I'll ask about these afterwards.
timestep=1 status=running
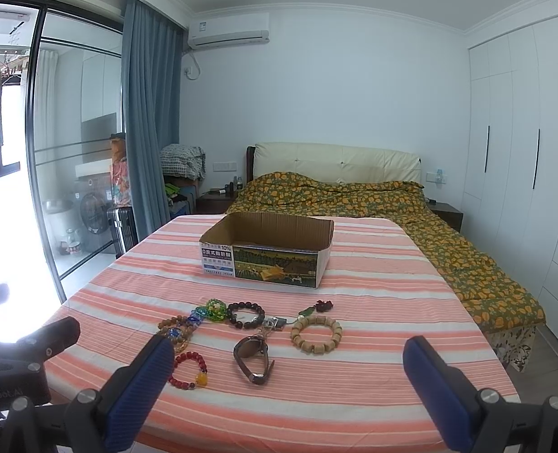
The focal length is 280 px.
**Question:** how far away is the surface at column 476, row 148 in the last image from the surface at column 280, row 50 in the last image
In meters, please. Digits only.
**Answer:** 2.29

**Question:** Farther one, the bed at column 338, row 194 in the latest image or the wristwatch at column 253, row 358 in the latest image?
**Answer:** bed

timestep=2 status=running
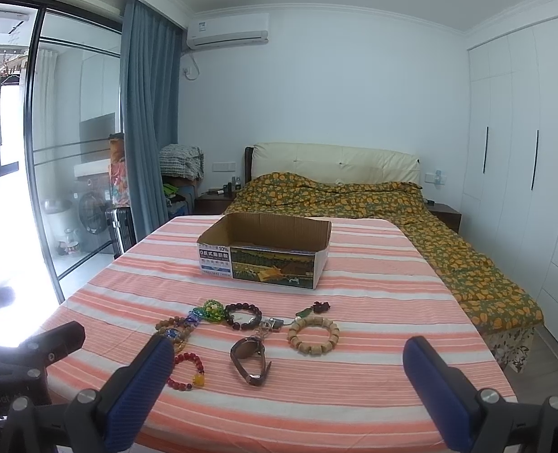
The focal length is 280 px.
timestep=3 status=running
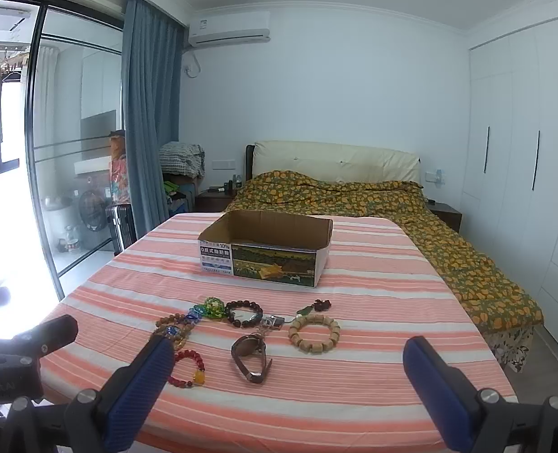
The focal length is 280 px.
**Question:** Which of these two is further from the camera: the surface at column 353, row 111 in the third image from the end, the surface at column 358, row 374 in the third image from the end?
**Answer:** surface at column 353, row 111 in the third image from the end

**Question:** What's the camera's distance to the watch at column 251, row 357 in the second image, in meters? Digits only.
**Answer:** 0.39

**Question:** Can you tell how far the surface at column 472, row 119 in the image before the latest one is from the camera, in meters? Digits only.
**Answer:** 2.33

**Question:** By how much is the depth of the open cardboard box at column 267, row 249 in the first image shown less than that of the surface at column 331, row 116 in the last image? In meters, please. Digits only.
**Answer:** 2.05

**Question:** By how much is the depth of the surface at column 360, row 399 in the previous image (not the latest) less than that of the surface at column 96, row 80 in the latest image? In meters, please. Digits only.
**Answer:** 1.95

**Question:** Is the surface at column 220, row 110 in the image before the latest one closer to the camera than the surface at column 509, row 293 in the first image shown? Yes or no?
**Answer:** No.

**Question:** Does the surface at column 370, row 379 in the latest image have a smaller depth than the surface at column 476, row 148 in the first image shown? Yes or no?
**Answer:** Yes.

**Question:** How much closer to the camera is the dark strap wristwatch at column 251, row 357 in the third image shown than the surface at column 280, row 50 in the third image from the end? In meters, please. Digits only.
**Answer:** 2.08

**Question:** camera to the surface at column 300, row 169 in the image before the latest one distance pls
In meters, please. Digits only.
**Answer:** 2.65

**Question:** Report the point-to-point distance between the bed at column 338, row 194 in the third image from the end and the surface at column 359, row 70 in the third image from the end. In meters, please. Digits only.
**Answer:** 1.34

